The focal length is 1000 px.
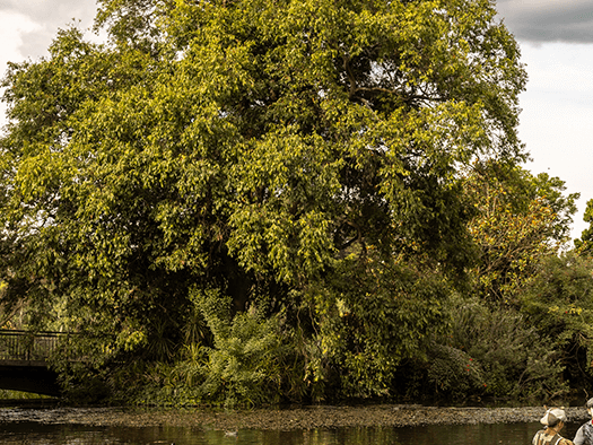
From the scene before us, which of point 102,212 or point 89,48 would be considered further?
point 89,48

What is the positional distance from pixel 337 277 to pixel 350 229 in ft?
6.47

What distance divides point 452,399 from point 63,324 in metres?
14.2

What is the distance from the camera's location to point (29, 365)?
31.8m

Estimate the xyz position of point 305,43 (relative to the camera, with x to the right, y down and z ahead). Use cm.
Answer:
(25, -484, 2700)

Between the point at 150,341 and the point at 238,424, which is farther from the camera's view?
the point at 150,341

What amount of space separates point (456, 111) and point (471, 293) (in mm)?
7621

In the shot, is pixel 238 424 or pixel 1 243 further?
pixel 1 243

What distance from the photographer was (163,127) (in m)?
26.5

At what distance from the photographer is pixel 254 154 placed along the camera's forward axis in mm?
25672

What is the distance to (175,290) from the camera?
1192 inches

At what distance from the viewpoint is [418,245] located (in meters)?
29.9

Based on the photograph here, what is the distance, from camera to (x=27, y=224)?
2970 cm

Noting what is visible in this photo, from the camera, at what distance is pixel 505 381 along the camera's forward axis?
33856 mm

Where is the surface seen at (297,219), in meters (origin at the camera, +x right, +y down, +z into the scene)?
(0.04, -0.07, 26.03)

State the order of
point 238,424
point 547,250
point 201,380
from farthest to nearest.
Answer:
point 547,250 > point 201,380 > point 238,424

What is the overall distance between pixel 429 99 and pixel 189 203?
7342 mm

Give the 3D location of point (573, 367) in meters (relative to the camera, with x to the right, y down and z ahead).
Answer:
(10.62, 5.59, 37.46)

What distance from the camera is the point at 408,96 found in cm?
2839

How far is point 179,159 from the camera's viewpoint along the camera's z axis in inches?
1031

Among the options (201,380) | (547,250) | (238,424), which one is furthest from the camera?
(547,250)

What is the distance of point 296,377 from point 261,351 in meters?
2.40
